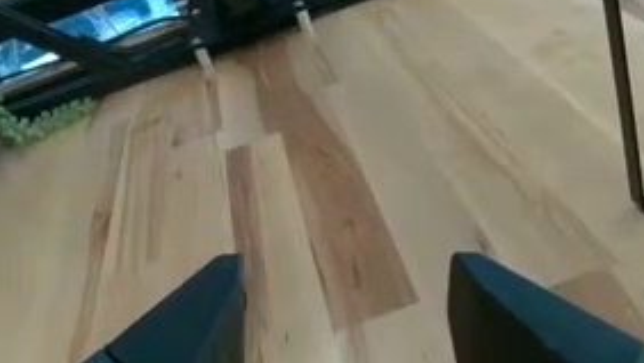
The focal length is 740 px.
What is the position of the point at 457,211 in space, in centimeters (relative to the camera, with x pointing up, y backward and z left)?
(-1.6, -40.7, -7.3)

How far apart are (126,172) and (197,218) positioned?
122 millimetres

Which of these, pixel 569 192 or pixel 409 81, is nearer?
pixel 569 192

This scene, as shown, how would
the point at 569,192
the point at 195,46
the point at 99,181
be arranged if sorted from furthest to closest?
the point at 195,46, the point at 99,181, the point at 569,192

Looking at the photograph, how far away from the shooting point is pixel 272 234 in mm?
441

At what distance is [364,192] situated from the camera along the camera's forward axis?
0.45 metres

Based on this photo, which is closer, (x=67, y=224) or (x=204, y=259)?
(x=204, y=259)

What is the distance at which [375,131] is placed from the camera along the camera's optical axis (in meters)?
0.51

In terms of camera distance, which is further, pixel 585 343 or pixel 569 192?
pixel 569 192

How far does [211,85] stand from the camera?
2.219 feet

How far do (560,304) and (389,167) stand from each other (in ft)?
1.24

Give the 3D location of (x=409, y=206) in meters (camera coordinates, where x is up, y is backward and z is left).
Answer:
(-0.014, -0.424, -0.050)

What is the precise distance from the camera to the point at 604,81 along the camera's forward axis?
0.47 meters

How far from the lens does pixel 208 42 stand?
2.409 ft

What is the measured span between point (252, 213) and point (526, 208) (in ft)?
0.55

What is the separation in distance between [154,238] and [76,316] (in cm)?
7.2

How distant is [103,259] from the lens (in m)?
0.48

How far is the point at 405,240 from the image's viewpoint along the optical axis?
39.9cm

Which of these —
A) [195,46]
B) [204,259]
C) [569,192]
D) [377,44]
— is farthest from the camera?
[195,46]

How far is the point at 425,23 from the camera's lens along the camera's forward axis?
64.7 centimetres

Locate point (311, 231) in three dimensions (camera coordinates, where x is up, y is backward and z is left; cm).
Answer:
(-2.9, -43.1, 0.6)

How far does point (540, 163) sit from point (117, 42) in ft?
1.95

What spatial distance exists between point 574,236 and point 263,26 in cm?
45.5
